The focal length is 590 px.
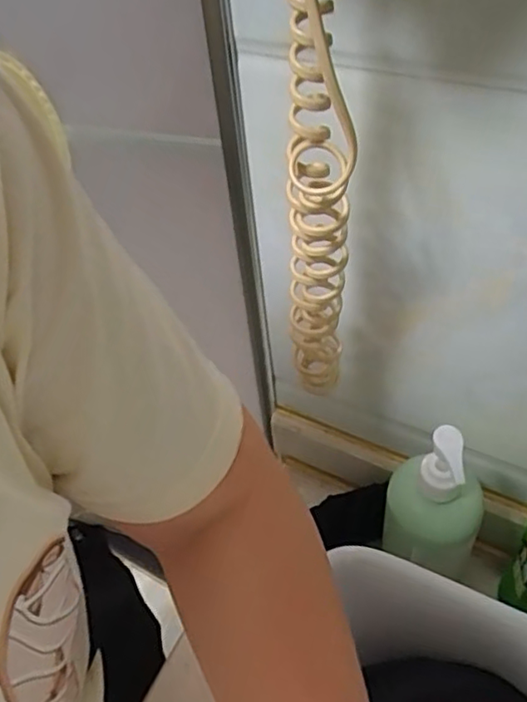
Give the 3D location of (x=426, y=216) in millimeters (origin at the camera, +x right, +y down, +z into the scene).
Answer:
(97, -80, 345)

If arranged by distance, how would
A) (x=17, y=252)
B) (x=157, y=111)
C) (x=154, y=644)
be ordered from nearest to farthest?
(x=17, y=252) → (x=157, y=111) → (x=154, y=644)

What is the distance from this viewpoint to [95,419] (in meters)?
0.24

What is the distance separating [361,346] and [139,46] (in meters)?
0.33

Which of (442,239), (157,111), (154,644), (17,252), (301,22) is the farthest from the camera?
(154,644)

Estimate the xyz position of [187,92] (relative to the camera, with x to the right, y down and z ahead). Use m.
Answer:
(-0.067, -0.228, 0.517)

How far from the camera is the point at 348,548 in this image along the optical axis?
420 mm

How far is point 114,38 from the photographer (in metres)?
0.51

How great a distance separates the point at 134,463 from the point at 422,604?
0.825 ft

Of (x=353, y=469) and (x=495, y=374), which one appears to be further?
(x=353, y=469)

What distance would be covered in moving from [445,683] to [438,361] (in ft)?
0.67

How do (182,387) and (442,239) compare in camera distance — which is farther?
(442,239)

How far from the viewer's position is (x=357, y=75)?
0.30m

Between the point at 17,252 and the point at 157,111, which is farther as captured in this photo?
the point at 157,111

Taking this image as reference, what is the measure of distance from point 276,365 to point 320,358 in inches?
4.64

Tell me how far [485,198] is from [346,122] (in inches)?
3.97

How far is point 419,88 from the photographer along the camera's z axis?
292 mm

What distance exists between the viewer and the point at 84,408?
0.764 feet

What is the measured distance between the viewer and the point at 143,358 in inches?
9.56

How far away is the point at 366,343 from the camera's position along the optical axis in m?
0.45

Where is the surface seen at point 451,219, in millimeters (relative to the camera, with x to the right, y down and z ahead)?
(109, -76, 337)

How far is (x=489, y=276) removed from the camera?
0.35 meters

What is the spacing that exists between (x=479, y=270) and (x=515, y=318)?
43 millimetres
